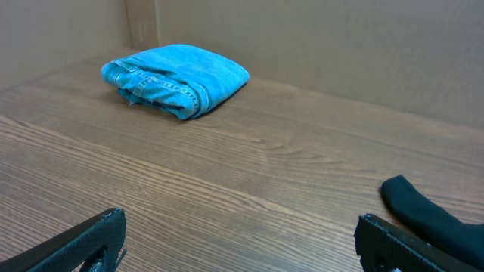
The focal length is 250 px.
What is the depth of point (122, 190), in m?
0.297
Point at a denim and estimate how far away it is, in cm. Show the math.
Location: (175, 78)
Endpoints: (117, 59), (229, 96)
Apparent size = sqrt((229 - 117)^2 + (96 - 59)^2) = 118 px
Actual size: about 21.3 cm
Depth = focal length * actual size / apparent size = 250 * 21.3 / 118 = 45.1 cm
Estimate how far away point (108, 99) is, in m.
0.462
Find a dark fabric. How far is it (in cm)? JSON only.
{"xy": [454, 236], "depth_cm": 27.2}
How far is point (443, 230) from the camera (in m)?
0.278
